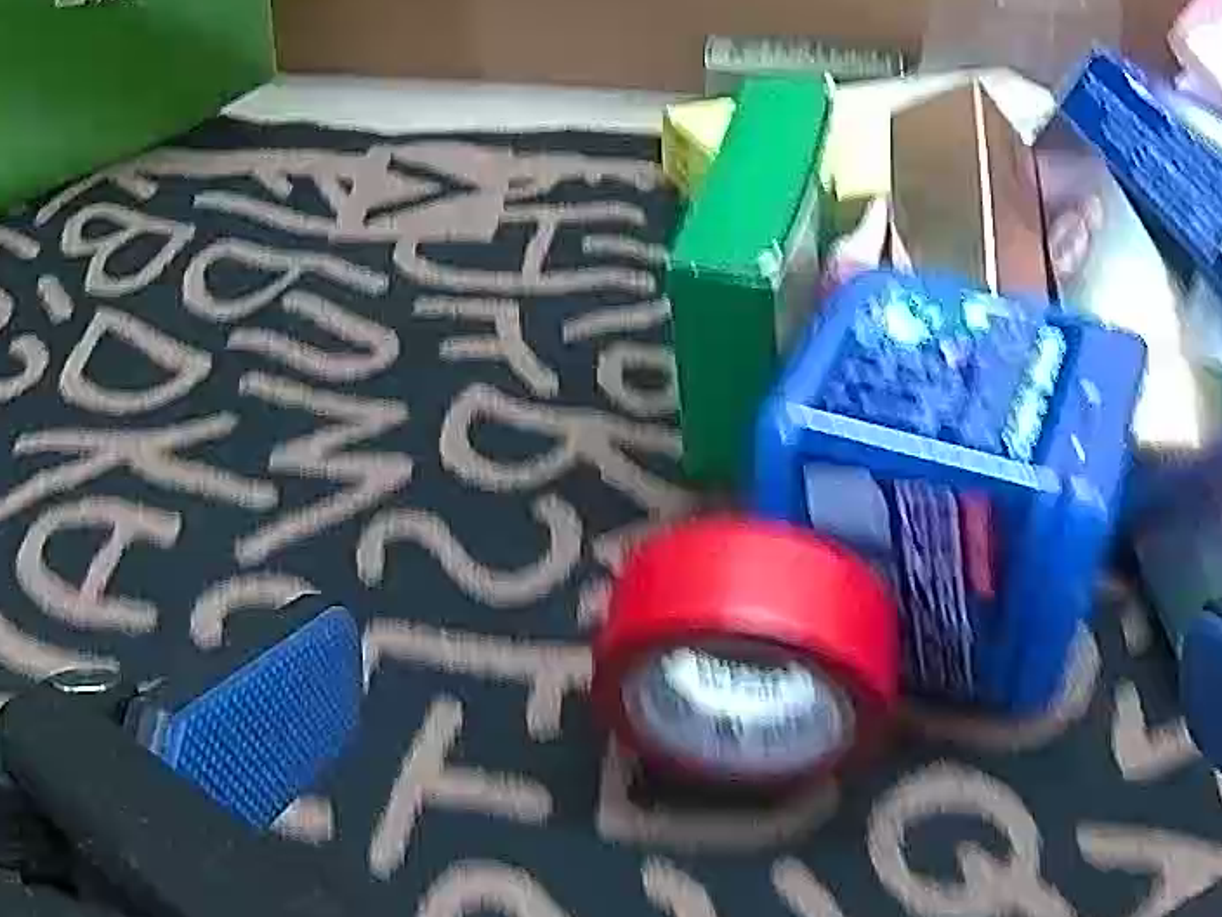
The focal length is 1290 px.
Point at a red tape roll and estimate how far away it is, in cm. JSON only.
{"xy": [743, 650], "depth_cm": 17.7}
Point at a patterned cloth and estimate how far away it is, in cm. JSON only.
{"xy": [242, 376], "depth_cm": 27.6}
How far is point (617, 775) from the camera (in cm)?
20.0
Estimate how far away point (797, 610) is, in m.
0.177
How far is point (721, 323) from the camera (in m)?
0.229
